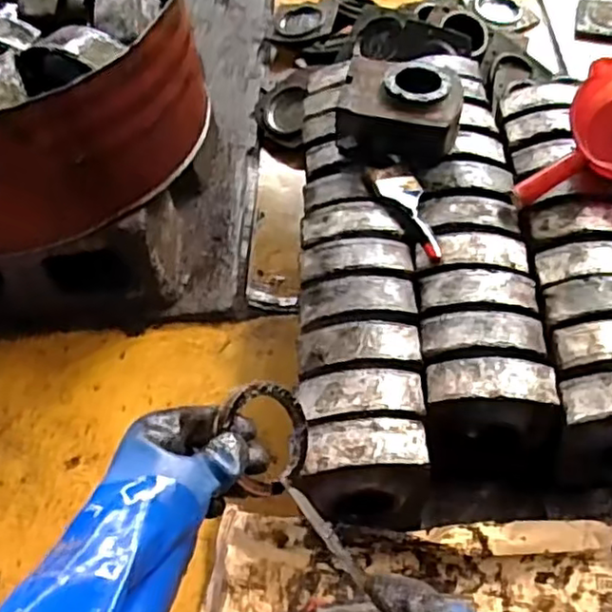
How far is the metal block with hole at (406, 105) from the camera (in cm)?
100.3
